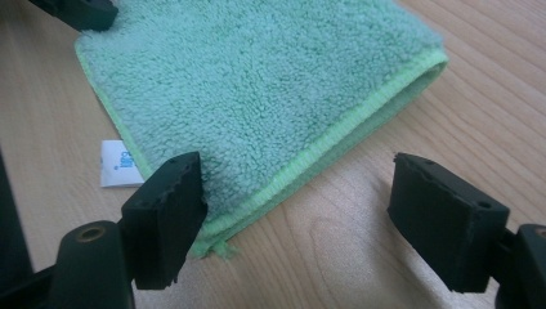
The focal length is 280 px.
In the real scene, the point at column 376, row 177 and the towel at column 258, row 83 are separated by 59 mm, point to point.
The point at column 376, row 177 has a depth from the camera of 111 mm.
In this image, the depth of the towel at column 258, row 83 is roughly 101 mm.
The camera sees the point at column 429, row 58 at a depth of 93 mm.
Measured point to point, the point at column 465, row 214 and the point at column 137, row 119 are 104 mm apart.
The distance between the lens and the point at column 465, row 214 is 61 mm.
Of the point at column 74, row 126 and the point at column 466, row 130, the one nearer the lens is the point at column 466, row 130.
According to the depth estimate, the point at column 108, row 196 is 118 mm from the camera.
